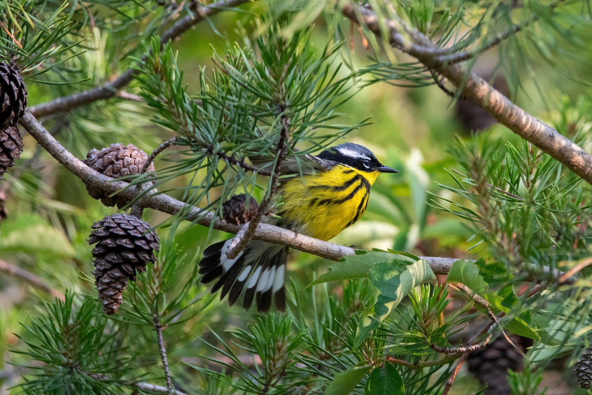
**Question:** width of the pine cone seen at <120, 255>?
**Answer:** Probably around 3.6 cm.

**Question:** Report the longest visible dimension of the pine cone seen at <120, 255>.
**Answer:** About 5.2 cm.

**Question:** How far into the scene is the broad leaf seen at <355, 266>, counting from the camera?
**Answer:** 42.3 cm.

